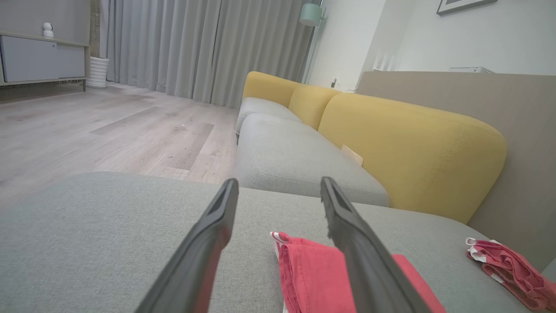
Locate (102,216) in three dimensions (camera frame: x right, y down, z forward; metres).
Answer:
(-0.255, 0.074, 0.301)

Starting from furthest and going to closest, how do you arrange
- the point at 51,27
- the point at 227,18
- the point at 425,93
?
the point at 227,18
the point at 51,27
the point at 425,93

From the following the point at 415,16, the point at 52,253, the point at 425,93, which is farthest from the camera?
the point at 415,16

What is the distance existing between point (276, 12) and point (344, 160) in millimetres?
3335

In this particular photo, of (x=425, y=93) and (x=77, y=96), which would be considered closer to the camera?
(x=425, y=93)

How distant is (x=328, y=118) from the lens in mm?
1630

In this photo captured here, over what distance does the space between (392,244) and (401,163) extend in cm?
55.4

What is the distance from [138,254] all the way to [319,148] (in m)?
0.870

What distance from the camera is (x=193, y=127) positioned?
2.103 metres

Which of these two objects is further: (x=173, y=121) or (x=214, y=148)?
(x=173, y=121)

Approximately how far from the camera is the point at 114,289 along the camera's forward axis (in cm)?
21.1

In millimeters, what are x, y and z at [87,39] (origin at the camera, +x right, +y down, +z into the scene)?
(-2326, -1544, 2458)

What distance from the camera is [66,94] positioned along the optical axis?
6.717 feet

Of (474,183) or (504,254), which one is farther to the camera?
(474,183)

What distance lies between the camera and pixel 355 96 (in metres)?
1.402

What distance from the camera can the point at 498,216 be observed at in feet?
2.430

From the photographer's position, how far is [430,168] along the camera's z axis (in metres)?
0.731

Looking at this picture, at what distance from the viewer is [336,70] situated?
93.56 inches

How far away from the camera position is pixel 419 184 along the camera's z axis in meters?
0.763

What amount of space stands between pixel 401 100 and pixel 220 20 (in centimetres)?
309.6

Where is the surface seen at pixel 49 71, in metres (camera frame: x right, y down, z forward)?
(-2.043, -0.849, 1.780)

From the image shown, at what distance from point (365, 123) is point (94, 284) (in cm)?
120.6

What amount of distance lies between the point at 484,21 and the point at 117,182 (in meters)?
1.874
